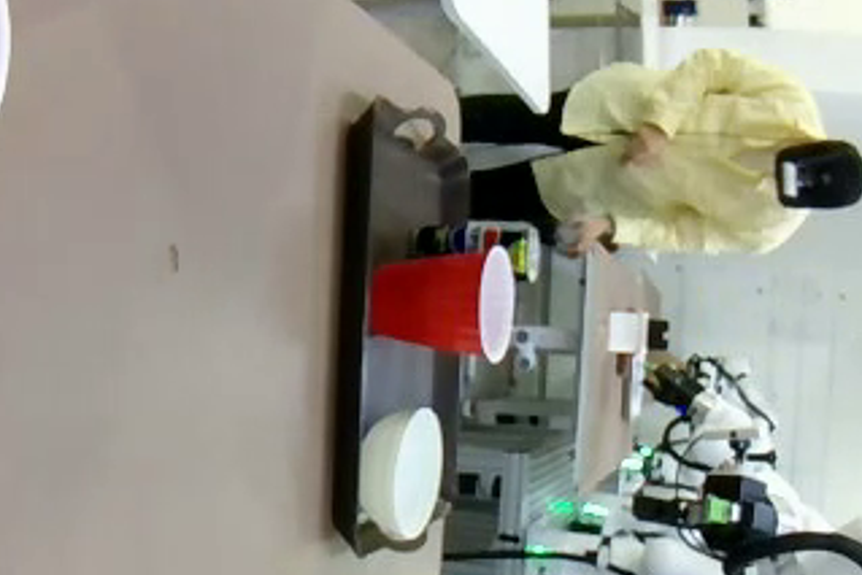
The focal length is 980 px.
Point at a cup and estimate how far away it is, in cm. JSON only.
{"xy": [449, 300], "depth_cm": 79.5}
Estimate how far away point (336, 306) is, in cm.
79.5
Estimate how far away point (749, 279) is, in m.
4.327
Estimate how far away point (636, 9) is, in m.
3.926
